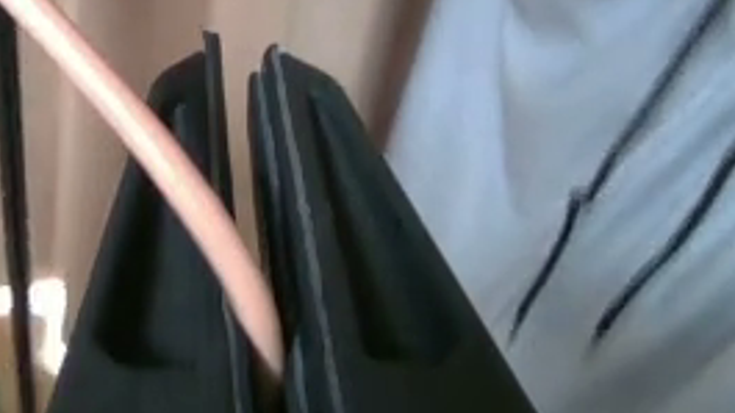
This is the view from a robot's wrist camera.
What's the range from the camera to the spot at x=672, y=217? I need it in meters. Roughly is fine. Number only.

0.40

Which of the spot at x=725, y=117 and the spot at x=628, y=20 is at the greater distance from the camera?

spot at x=628, y=20

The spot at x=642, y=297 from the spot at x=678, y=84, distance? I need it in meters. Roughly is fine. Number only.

0.09

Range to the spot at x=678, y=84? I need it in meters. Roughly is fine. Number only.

0.39

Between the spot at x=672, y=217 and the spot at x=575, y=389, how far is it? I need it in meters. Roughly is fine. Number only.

0.11

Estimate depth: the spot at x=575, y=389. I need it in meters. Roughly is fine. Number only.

0.47

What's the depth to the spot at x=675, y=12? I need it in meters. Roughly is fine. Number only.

0.40

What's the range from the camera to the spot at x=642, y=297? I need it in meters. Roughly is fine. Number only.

0.42

